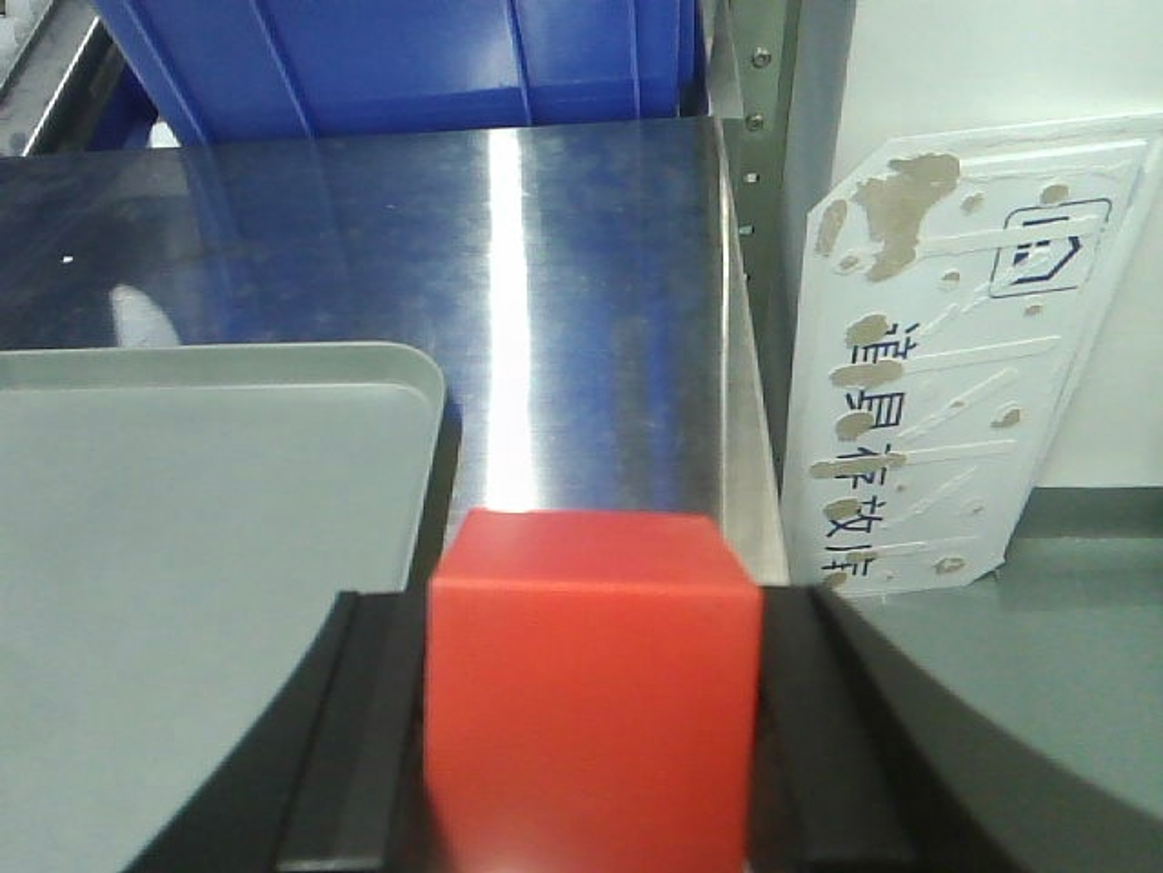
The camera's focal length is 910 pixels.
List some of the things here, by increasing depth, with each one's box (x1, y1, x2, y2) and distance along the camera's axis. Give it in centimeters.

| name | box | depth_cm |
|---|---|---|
| gray tray | [0, 344, 443, 871] | 34.5 |
| blue plastic bin | [94, 0, 696, 144] | 53.1 |

